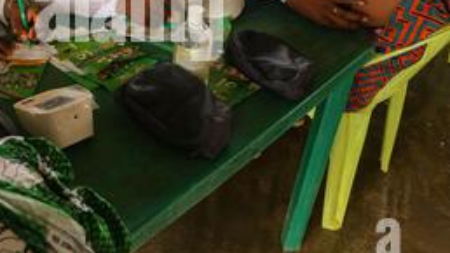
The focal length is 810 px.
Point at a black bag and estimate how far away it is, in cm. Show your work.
Location: (178, 109)
Opposite edges: (129, 81), (227, 142)
Size in pixels = √((227 - 129)² + (142 - 81)²) = 115 px
Physical size ≈ 19.3 cm
Distance from the camera = focal length × physical size / size in pixels = 810 × 19.3 / 115 = 135.9 cm
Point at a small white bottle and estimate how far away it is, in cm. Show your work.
Location: (196, 44)
Opposite edges: (196, 6), (196, 74)
Size in pixels = 74 - 6 = 68 px
Physical size ≈ 12.5 cm
Distance from the camera = focal length × physical size / size in pixels = 810 × 12.5 / 68 = 148.9 cm
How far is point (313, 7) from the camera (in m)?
1.703
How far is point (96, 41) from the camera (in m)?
1.625
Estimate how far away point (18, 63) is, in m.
1.553
